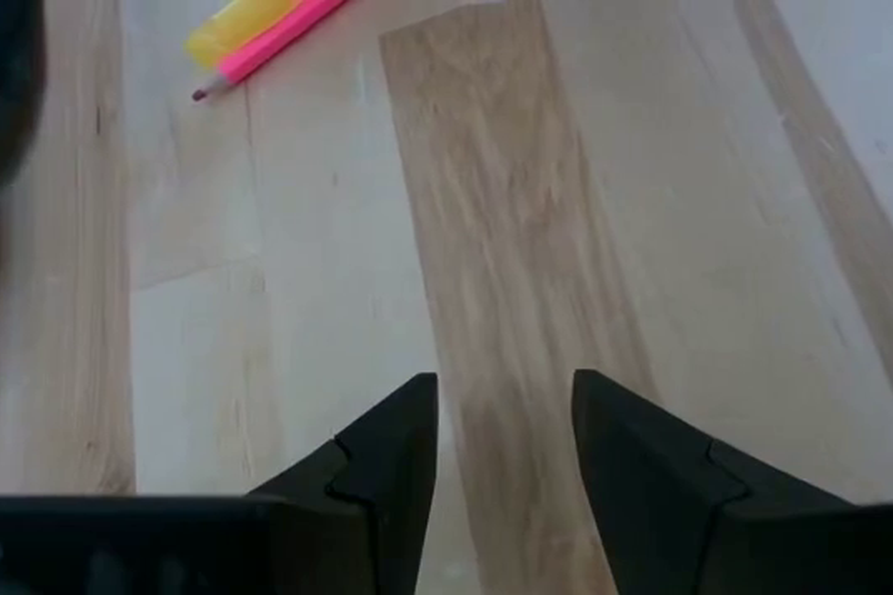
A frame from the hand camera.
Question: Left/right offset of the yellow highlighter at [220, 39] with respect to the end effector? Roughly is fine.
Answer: 8 centimetres left

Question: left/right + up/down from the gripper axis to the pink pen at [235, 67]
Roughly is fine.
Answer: 8 centimetres left, then 7 centimetres up

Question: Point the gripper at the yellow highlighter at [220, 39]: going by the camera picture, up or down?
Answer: up

